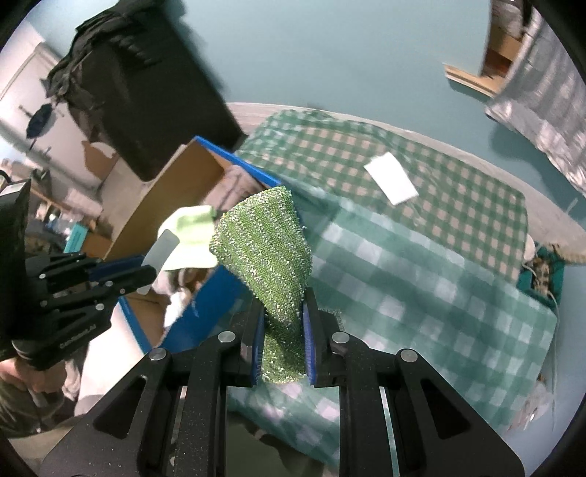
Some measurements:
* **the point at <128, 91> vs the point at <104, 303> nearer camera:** The point at <104, 303>.
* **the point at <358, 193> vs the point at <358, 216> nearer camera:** The point at <358, 216>.
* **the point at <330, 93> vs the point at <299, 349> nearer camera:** The point at <299, 349>.
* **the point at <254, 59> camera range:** 27.0 inches.
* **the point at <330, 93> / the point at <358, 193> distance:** 15.9 inches.
